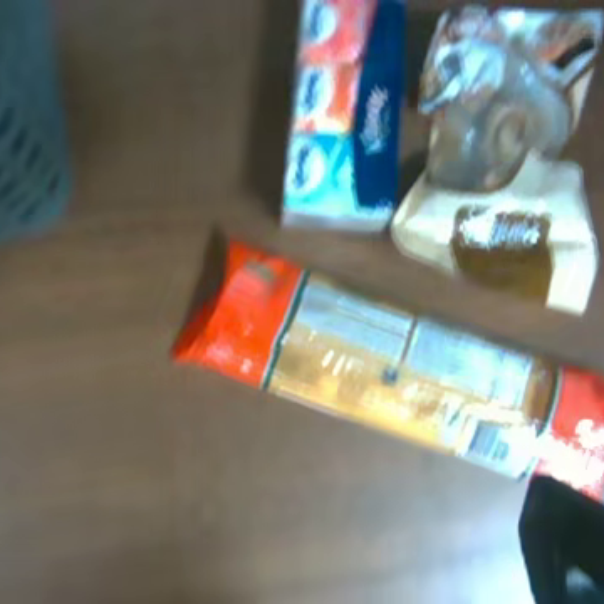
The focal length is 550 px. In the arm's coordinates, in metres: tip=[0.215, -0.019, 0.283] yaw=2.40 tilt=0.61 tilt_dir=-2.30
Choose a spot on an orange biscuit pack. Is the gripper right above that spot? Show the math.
Orange biscuit pack: at (479, 400)
Spot straight below the gripper: (256, 423)
Error right in the picture: about 0.144 m
Error up in the picture: about 0.017 m
Picture right, in the arm's axes = (cos(yaw), sin(yaw)) = (cos(2.40), sin(2.40)) = (-0.737, 0.675)
Picture up, in the arm's axes = (-sin(yaw), cos(yaw)) = (-0.675, -0.737)
Move = error right * picture right + error up * picture up = 0.144 * (-0.737, 0.675) + 0.017 * (-0.675, -0.737) = (-0.118, 0.085) m
Target = tip + move = (0.215, -0.019) + (-0.118, 0.085) = (0.097, 0.066) m
Distance to move = sqrt((-0.118)^2 + 0.085^2) = 0.145 m
Lined up (within 0.02 m)? 0.145 >= 0.02, so no
